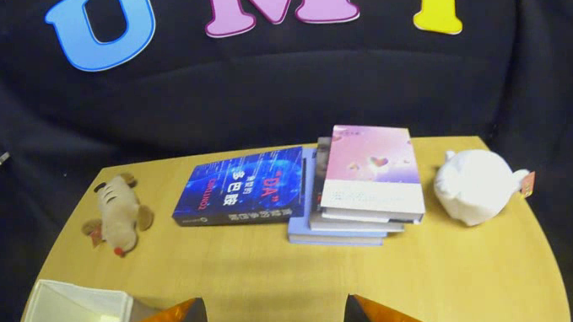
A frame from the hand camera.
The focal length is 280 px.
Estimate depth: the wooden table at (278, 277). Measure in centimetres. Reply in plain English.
Measured from the camera, the wooden table at (278, 277) is 41.3 cm away.

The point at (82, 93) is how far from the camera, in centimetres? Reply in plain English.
From the viewpoint of this photo, the point at (82, 93) is 67.5 cm away.

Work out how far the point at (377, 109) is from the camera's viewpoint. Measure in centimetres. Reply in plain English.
From the lens, the point at (377, 109) is about 73.3 cm away.

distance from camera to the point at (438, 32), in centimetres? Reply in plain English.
The point at (438, 32) is at a depth of 56.9 cm.

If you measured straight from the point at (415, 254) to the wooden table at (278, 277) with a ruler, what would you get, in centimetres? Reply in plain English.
Measured point to point, the point at (415, 254) and the wooden table at (278, 277) are 23.7 cm apart.

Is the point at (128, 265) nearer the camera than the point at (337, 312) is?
no

